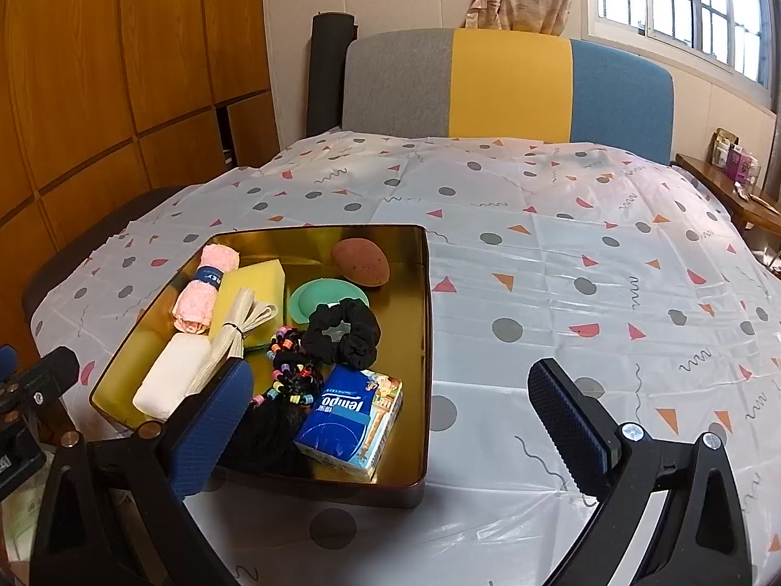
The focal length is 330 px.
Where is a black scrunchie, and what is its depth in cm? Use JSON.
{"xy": [355, 349], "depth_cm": 21.7}
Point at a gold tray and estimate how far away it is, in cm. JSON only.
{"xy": [399, 305], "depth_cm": 33.7}
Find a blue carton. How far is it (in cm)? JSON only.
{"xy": [346, 429], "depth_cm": 19.3}
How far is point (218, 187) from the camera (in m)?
0.676
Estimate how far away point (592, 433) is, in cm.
6.4
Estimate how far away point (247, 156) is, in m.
1.299
